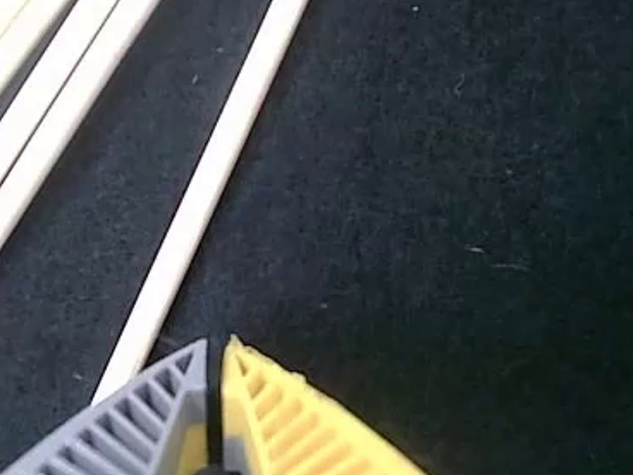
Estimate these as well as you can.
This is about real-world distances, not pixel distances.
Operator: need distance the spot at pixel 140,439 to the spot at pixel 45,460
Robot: 0.5 inches.
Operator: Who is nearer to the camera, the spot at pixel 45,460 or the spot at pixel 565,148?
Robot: The spot at pixel 45,460.
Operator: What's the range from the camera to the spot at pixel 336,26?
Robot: 5.4 inches.
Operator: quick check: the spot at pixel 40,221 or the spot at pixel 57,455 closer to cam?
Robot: The spot at pixel 57,455.
